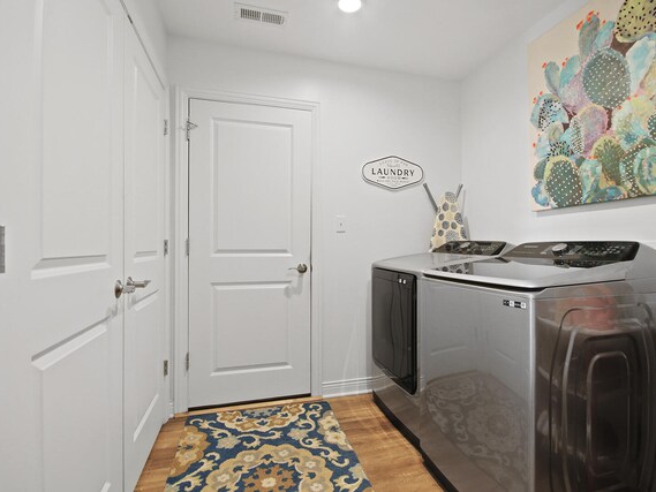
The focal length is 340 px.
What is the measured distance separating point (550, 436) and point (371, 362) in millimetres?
1536

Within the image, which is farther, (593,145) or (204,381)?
(204,381)

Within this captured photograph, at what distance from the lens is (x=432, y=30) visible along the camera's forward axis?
212 centimetres

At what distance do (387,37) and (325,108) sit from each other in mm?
604

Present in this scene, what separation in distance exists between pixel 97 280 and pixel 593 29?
243 centimetres

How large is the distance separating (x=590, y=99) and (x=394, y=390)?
1.88 meters

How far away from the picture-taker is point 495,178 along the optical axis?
7.83 feet

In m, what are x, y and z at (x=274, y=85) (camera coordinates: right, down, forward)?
(-0.36, -1.11, 2.39)

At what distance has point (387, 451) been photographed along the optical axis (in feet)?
5.93

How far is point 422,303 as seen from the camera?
1.74m

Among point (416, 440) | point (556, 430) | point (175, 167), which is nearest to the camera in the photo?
point (556, 430)

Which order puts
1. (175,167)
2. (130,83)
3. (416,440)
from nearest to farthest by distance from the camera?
1. (130,83)
2. (416,440)
3. (175,167)

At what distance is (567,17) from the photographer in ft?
5.90

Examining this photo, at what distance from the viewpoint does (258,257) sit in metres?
2.37

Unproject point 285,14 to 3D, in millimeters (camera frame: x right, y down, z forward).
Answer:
(-243, -1336, 1988)

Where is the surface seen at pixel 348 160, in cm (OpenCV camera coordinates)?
(16, -63, 253)

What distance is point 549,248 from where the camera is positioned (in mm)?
1703

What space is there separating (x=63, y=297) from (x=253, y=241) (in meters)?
1.42

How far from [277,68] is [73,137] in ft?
5.61

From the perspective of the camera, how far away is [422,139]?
2.70 m

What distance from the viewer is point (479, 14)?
1.96 m

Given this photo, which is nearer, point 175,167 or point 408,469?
point 408,469

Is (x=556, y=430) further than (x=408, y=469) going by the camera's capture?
No
